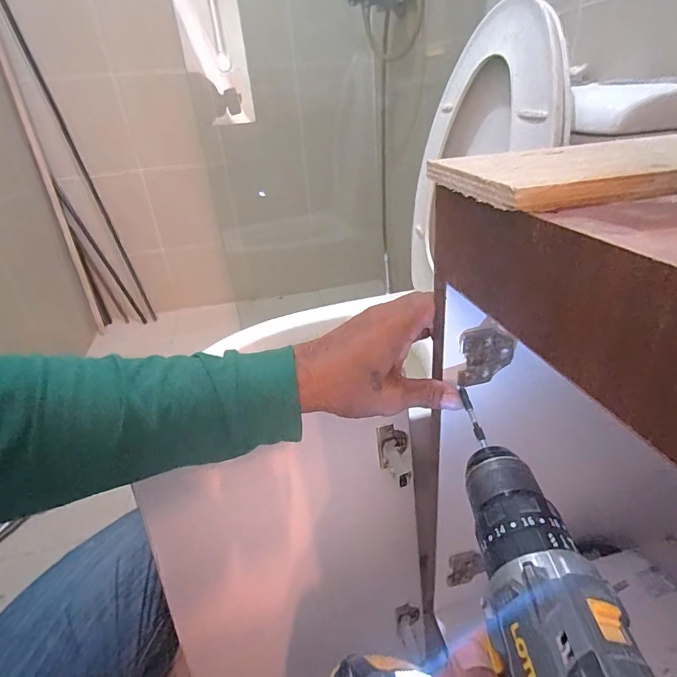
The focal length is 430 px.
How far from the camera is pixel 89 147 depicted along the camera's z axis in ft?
4.834

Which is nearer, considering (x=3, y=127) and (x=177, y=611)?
(x=177, y=611)

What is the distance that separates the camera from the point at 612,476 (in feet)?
2.034

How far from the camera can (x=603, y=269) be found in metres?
0.169

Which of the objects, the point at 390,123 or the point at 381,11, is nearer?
the point at 381,11

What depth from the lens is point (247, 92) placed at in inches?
65.00

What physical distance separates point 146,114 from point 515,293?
1.602 metres

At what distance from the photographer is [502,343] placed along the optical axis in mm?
358

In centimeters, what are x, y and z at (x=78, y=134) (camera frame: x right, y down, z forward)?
(-86.0, -68.0, 143.7)

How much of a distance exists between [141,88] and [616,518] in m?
1.693

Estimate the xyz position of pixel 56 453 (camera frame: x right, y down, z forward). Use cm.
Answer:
(-18.7, 7.6, 29.3)

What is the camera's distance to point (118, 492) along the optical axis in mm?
949

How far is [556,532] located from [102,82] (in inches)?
66.48

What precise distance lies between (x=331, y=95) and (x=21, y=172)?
3.345 ft

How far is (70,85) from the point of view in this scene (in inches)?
52.71

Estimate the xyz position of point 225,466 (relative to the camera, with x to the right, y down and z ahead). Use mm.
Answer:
(-129, 148, 503)

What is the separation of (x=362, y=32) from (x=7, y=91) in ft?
3.433

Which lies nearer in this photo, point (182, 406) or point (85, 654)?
point (182, 406)

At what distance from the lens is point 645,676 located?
0.162 metres

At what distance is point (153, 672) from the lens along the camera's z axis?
1.777ft

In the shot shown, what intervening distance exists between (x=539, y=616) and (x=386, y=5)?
1374 millimetres

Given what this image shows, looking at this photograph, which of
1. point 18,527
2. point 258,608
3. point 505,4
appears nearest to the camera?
point 505,4

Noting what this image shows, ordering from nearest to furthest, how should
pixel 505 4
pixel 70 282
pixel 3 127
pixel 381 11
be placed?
pixel 505 4, pixel 381 11, pixel 3 127, pixel 70 282
